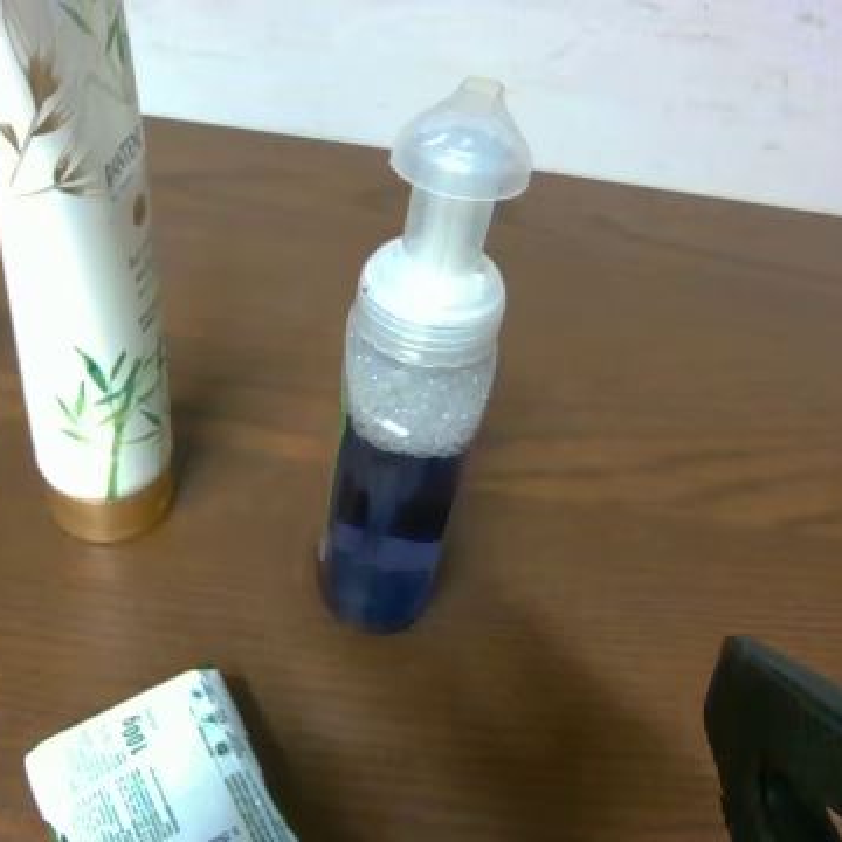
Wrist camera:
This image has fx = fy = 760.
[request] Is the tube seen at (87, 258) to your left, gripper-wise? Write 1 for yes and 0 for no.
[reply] 1
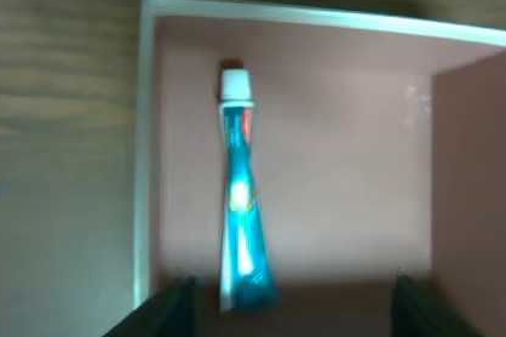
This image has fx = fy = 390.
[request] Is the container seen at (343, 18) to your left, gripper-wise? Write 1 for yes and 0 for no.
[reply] 0
